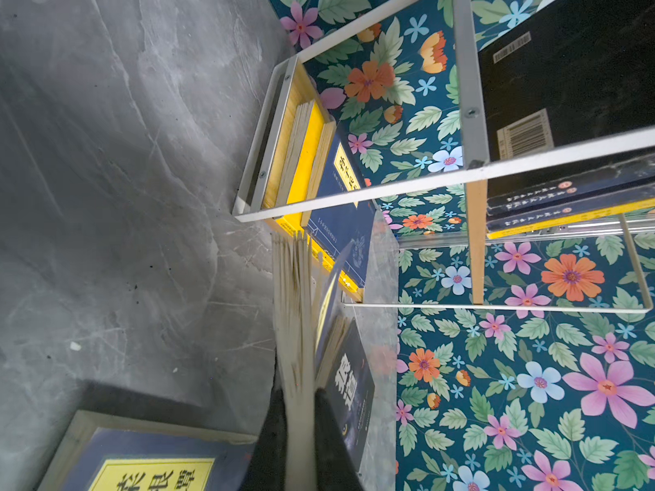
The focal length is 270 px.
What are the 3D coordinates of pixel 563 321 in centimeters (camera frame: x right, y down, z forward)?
(61.5, 18.8, 77.3)

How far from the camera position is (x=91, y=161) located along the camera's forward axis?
0.512 ft

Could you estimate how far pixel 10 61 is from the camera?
0.414 feet

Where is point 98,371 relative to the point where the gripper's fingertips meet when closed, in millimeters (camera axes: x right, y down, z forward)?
(-128, 19, 57)

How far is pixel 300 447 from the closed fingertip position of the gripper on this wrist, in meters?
0.021

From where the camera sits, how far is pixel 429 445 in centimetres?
78.8

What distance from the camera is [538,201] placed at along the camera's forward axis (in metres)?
0.214

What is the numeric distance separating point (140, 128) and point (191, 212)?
6.5cm

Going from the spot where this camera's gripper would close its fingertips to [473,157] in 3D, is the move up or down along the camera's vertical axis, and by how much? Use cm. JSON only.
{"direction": "up", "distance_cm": 10.0}

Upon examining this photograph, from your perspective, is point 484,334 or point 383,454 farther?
point 484,334

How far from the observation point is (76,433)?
0.134 metres

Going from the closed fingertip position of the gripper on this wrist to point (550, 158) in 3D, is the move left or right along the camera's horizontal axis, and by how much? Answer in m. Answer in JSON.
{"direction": "right", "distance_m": 0.126}

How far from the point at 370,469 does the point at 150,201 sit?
63.8cm

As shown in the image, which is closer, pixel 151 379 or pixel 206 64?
pixel 151 379

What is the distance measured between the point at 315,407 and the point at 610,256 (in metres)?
1.022

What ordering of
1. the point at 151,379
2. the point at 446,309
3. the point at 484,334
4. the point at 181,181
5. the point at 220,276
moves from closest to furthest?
the point at 151,379
the point at 181,181
the point at 220,276
the point at 484,334
the point at 446,309

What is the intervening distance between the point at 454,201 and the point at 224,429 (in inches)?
29.77

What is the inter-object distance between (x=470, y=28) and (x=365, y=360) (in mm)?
470

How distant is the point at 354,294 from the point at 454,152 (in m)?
0.352

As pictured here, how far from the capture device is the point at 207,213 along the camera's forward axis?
23.2cm

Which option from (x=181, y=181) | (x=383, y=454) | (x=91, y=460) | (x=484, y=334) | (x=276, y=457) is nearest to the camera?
(x=276, y=457)

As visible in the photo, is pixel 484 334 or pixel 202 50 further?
pixel 484 334

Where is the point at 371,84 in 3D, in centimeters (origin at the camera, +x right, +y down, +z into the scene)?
(7.2, -25.1, 46.8)

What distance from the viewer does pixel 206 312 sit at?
22.4cm

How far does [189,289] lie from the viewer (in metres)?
0.210

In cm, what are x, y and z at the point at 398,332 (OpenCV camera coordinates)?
(22.9, 27.1, 93.0)

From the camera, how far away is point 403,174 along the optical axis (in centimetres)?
64.5
